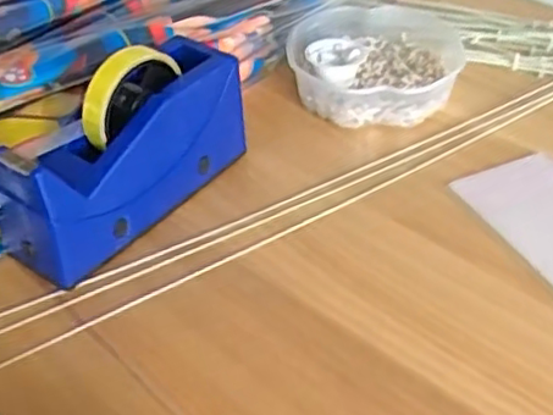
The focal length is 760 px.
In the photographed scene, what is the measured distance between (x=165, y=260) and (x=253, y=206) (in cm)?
8.6

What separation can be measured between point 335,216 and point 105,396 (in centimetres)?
22.5

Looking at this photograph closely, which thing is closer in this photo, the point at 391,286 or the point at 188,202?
the point at 391,286

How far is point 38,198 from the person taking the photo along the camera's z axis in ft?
1.58

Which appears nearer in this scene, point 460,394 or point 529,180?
point 460,394

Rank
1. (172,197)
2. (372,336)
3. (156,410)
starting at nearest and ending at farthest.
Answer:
(156,410), (372,336), (172,197)

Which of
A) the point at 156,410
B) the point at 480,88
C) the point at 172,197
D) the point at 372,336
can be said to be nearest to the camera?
the point at 156,410

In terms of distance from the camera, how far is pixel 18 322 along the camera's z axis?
501 mm

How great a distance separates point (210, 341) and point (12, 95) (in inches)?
9.80

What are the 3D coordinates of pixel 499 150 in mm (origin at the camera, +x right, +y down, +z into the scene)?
(187, -47, 641)

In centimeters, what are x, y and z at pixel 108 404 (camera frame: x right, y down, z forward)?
(-10.2, 11.9, 45.5)

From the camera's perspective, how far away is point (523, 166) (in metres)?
0.62

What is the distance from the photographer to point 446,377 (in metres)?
0.47

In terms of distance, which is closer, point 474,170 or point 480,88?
point 474,170

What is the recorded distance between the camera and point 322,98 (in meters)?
0.66

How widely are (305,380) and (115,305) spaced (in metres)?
0.14

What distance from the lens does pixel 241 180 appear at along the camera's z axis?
61.5 centimetres

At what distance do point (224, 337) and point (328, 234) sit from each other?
127 millimetres

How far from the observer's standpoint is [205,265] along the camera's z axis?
54.7cm

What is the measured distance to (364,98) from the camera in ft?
2.15

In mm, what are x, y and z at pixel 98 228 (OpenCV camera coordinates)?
(-123, 15, 517)

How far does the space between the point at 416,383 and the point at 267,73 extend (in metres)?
0.38

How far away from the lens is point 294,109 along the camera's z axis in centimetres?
70.7
